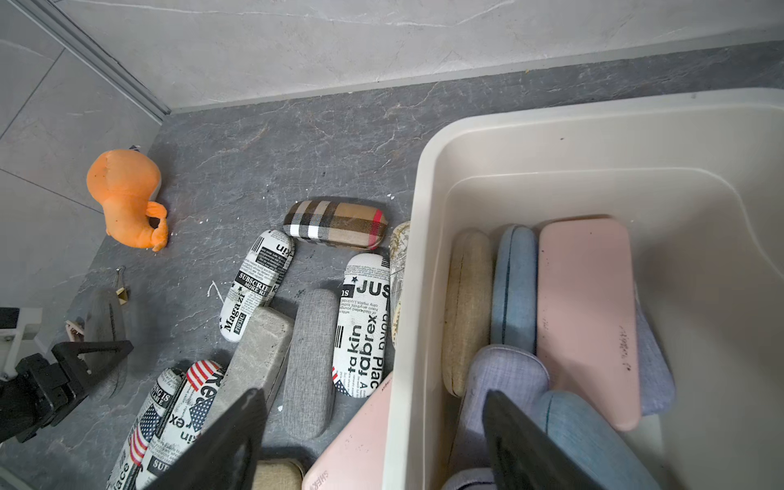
The gripper tips — how far from the blue case at pixel 513,324?
A: 20.0 centimetres
B: 41.4 centimetres
C: 85.8 centimetres
Answer: A
The gripper tips — how far from the cream-beige plastic storage tub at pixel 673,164?
A: 53.8 centimetres
B: 25.4 centimetres
C: 5.7 centimetres
D: 12.0 centimetres
Answer: B
The gripper tips — how far from the pink case at pixel 586,330?
A: 211.5 centimetres
B: 22.5 centimetres
C: 100.2 centimetres
D: 47.5 centimetres
Answer: B
